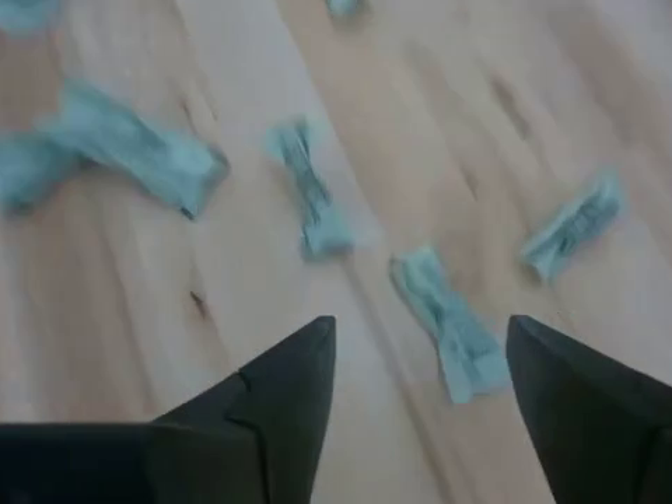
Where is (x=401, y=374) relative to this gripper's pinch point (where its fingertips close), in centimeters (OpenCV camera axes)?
(0.2, 2.5, 5.5)

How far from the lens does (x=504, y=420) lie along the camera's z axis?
0.16 meters

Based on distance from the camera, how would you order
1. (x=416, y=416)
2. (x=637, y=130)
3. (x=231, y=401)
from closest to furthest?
(x=231, y=401)
(x=416, y=416)
(x=637, y=130)

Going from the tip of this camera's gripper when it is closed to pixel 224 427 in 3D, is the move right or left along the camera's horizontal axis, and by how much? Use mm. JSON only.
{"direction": "left", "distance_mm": 35}

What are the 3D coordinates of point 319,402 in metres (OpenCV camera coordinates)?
(-0.003, 0.030, 0.090)

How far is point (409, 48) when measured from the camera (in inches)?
8.38

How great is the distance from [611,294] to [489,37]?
13.5cm

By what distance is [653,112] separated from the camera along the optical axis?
8.02 inches

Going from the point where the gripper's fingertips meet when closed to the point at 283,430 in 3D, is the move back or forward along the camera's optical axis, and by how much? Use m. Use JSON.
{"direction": "back", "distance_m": 0.039}

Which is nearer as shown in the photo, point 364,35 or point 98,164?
point 98,164

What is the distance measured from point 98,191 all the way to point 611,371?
0.18 metres

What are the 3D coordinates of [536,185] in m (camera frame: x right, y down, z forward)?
(0.087, -0.029, 0.189)

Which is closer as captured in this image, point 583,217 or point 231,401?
point 231,401

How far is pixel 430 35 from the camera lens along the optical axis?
0.708 feet

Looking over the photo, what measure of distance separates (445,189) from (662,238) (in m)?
0.10

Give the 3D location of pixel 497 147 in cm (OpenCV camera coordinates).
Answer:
(7.2, -4.6, 19.5)

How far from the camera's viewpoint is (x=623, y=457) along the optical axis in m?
0.06

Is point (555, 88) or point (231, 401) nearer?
point (231, 401)

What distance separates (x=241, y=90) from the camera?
20.3 centimetres

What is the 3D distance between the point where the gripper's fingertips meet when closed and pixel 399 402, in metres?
0.06

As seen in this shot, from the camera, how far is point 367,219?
0.18m

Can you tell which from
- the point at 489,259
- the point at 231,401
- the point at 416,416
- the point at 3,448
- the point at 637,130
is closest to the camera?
the point at 3,448

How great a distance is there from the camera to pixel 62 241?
7.00 inches

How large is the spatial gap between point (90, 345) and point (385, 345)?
0.10 m

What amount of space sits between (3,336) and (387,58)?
18.7 cm

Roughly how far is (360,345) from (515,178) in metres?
0.10

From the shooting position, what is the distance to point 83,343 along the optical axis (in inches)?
6.51
